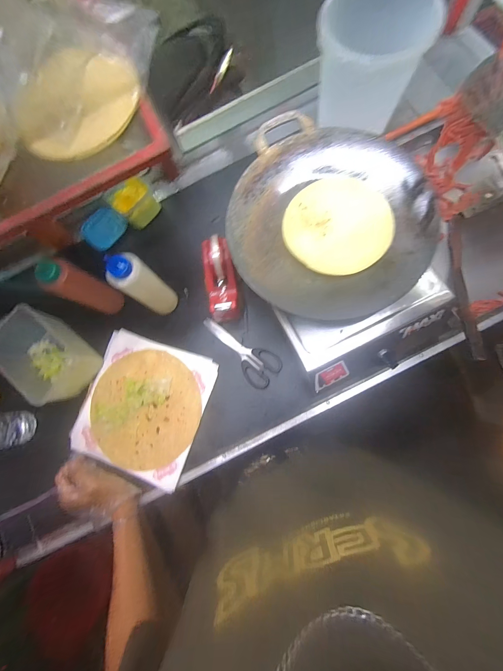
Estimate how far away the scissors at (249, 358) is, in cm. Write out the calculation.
Edge pixels: (207, 318), (276, 375)
Actual size parallel to the image plane ≈ 19.8 cm
Apparent size = sqrt((276 - 207)^2 + (375 - 318)^2) = 89 px
Focal length ≈ 260 px
Distance from the camera = focal length * actual size / apparent size = 260 * 19.8 / 89 = 57.8 cm
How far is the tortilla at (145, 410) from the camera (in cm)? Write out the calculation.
Edge pixels: (145, 349), (145, 472)
Actual size parallel to the image plane ≈ 26.3 cm
Apparent size = 472 - 349 = 123 px
Distance from the camera = focal length * actual size / apparent size = 260 * 26.3 / 123 = 55.6 cm
